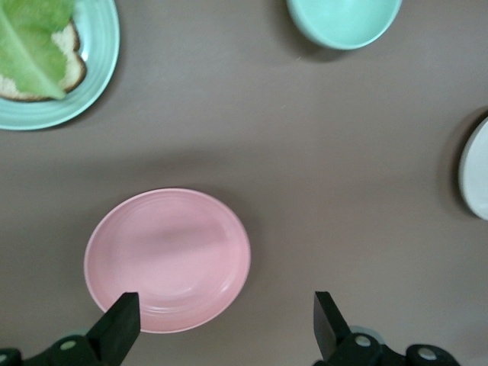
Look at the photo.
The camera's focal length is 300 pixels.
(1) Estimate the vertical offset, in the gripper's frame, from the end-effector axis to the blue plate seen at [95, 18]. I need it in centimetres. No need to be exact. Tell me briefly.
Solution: You'd move 22 cm up.
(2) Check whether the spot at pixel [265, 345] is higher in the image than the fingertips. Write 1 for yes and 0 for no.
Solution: 0.
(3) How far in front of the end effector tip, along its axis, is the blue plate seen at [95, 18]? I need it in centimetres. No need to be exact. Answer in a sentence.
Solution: The along-axis distance from the fingertips to the blue plate seen at [95, 18] works out to 15 cm.
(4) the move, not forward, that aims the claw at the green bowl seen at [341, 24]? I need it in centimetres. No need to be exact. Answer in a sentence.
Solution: The in-plane displacement between the gripper axis and the green bowl seen at [341, 24] amounts to 12 cm to the right and 24 cm up.
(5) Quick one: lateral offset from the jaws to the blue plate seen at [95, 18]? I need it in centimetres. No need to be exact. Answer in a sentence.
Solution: The sideways correction needed to align the end effector with the blue plate seen at [95, 18] is 14 cm to the left.
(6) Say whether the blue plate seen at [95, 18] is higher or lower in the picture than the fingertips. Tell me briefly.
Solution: The blue plate seen at [95, 18] is higher in the picture.
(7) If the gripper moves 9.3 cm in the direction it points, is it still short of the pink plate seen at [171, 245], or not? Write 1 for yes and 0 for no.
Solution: 1
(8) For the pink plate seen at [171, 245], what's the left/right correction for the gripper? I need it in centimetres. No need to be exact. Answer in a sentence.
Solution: The left/right gap between the gripper fingers and the pink plate seen at [171, 245] measures 9 cm to the left.
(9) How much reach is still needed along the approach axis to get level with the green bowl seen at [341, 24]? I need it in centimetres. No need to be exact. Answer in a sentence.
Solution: Along the gripper's pointing direction, the green bowl seen at [341, 24] lies ahead of the fingertips by 21 cm.
